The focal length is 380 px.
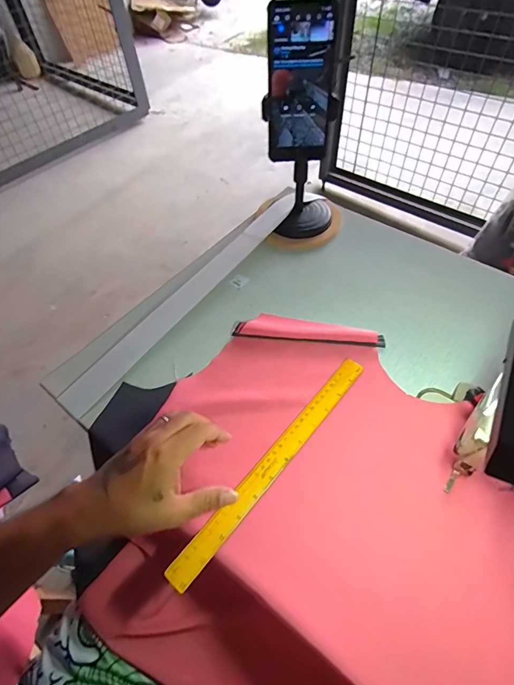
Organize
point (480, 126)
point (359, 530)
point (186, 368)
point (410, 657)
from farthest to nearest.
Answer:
point (480, 126) > point (186, 368) > point (359, 530) > point (410, 657)

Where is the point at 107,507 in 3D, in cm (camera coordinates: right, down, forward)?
(-12.8, 14.1, 33.1)

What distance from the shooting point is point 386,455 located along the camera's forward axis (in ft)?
1.378

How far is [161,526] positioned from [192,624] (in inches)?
6.71

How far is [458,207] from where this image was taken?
1648 mm

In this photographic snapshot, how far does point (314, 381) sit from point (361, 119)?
1.657 meters

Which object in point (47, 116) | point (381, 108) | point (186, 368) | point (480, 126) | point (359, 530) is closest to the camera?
point (359, 530)

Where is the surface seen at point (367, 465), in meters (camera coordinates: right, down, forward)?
(0.119, 0.133, 0.417)

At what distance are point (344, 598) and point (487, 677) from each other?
118 mm

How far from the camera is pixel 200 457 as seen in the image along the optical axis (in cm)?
42.4

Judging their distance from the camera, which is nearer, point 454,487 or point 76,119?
point 454,487

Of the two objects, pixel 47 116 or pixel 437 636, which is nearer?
pixel 437 636

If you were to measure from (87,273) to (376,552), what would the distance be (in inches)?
61.54

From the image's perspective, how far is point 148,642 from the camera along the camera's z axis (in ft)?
1.376

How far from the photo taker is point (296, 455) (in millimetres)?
422

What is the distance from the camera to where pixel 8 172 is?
2099 mm

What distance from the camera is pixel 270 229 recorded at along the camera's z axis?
621mm

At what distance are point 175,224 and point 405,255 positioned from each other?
4.499ft

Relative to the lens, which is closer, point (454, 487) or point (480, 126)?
point (454, 487)

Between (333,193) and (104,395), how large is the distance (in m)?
1.816

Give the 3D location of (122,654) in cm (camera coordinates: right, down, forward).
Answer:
(-14.2, 32.9, 41.1)

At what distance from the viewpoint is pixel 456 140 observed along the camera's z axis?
1.507 meters

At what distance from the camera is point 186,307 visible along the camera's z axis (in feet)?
1.773
